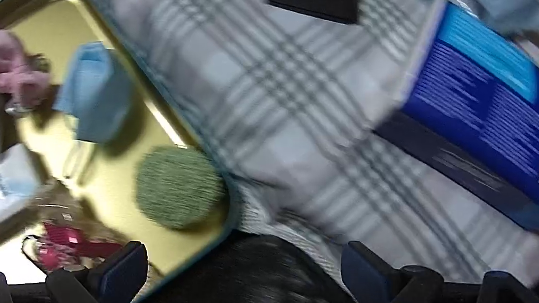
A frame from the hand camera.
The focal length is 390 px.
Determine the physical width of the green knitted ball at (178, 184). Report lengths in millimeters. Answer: Approx. 58 mm.
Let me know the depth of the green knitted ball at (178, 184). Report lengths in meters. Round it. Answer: Approx. 0.25 m.
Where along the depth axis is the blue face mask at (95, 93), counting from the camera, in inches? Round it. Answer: Approx. 10 in.
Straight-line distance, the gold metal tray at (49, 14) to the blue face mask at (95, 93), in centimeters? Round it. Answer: Approx. 15 cm.
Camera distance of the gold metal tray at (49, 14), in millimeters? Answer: Approx. 322 mm.
